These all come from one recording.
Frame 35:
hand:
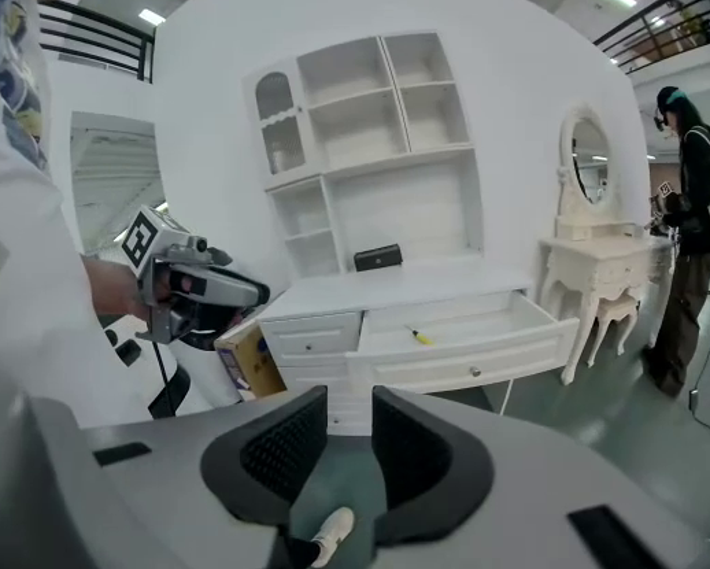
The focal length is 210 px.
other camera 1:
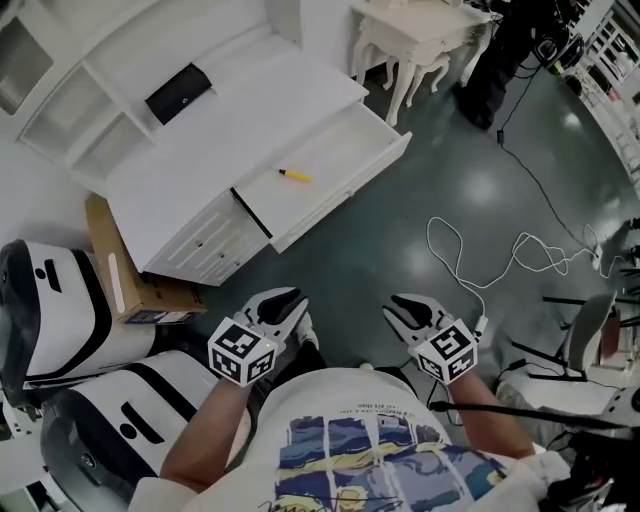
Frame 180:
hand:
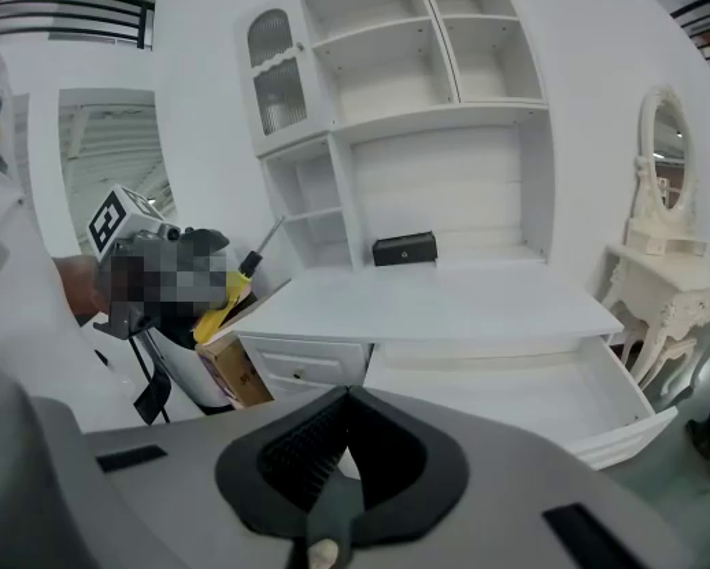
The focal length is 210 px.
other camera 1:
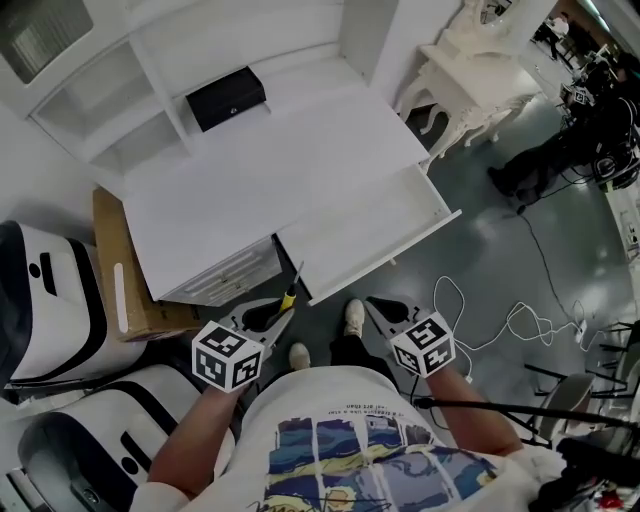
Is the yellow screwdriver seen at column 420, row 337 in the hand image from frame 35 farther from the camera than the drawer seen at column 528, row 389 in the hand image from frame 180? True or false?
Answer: True.
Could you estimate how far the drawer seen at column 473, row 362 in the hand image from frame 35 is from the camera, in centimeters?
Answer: 42.8 centimeters.
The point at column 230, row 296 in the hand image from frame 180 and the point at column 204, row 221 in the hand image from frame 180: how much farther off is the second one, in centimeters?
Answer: 103.4 centimeters.
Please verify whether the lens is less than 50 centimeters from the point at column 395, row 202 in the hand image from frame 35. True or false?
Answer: False.
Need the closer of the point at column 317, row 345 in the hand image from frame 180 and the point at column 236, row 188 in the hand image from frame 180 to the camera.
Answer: The point at column 317, row 345 in the hand image from frame 180.
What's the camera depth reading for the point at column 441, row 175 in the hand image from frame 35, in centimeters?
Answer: 100.5 centimeters.
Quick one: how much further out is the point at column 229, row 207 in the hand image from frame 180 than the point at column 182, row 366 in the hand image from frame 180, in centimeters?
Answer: 34.3 centimeters.
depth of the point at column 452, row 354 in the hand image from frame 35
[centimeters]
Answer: 42.6 centimeters.
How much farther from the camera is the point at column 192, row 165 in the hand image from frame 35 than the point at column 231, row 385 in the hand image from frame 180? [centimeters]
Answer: 55.6 centimeters.
